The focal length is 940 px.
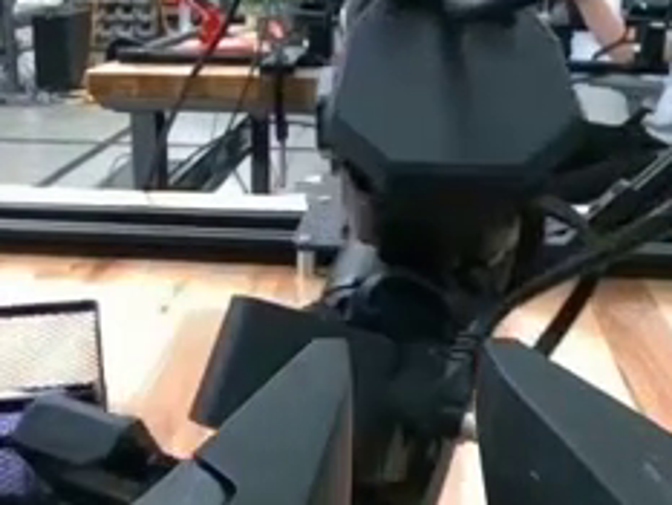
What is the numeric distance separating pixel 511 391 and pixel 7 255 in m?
0.639

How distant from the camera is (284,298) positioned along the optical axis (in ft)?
1.973

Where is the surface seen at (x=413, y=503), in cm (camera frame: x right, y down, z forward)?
(2.1, 6.9, 25.8)

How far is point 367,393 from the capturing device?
0.211 m

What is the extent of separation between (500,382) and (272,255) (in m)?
0.578

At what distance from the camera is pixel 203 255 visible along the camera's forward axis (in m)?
0.674

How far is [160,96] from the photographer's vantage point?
1.616 m

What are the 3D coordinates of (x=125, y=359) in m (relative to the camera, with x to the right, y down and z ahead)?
(-0.115, 0.058, 0.516)

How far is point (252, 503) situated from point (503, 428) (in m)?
0.034

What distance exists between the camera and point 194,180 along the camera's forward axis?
194.3 centimetres

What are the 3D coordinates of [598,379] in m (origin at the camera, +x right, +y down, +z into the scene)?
(0.139, 0.067, 0.495)

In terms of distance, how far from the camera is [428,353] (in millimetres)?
213

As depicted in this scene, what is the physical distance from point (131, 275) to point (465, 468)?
31.4 centimetres

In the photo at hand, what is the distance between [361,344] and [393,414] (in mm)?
17

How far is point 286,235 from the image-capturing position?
68.0 cm

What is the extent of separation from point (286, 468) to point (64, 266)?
2.025 ft

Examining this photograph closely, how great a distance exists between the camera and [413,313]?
0.213m

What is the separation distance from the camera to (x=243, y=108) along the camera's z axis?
5.296 feet
